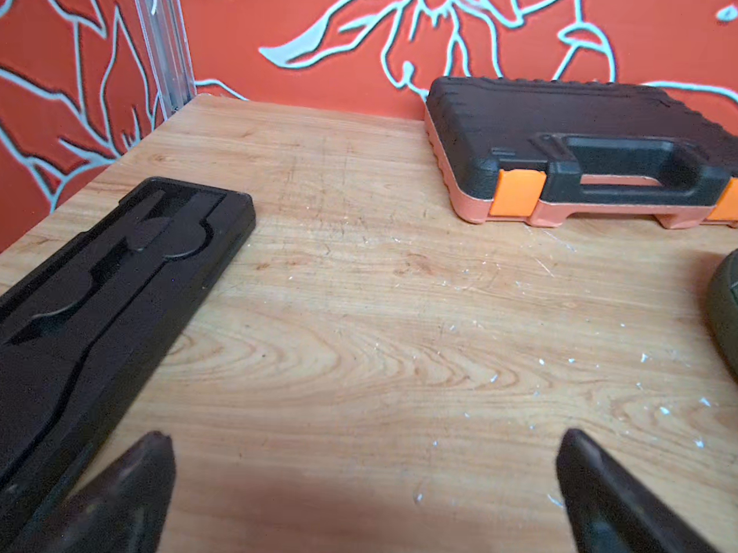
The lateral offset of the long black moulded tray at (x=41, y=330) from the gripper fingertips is 16.9 centimetres to the left.
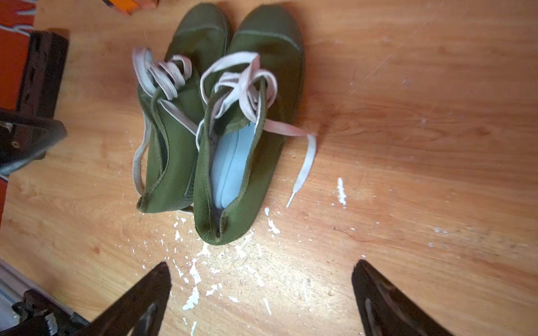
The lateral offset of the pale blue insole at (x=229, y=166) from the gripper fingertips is 3.8 centimetres to the left.
